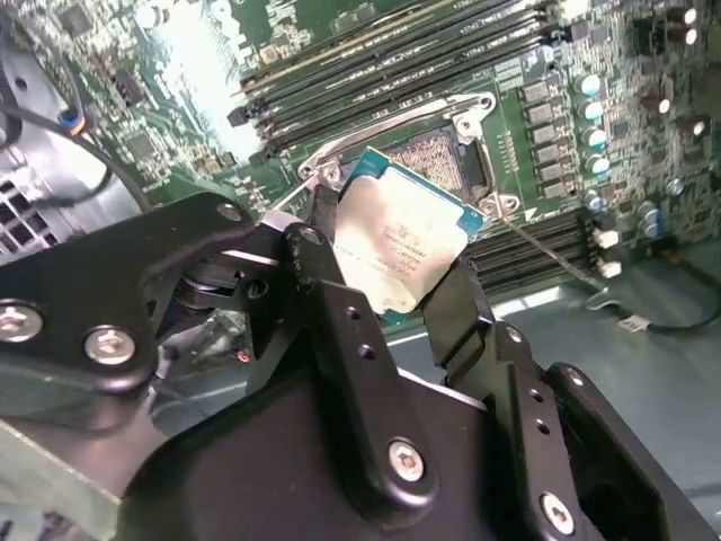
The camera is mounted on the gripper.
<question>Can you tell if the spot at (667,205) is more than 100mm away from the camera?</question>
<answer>Yes.</answer>
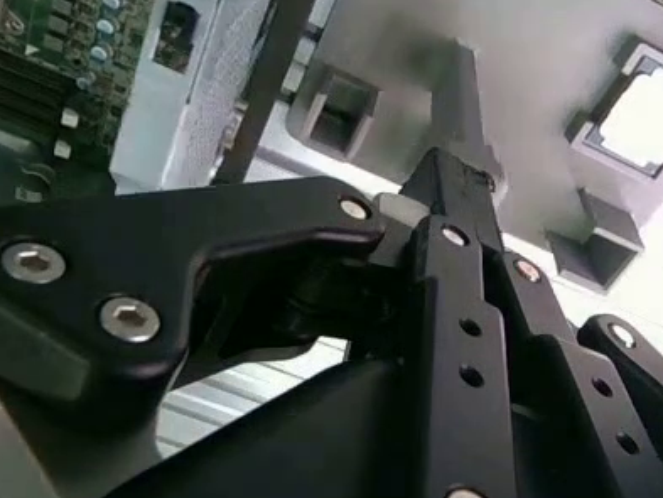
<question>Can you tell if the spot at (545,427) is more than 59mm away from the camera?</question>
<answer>Yes.</answer>
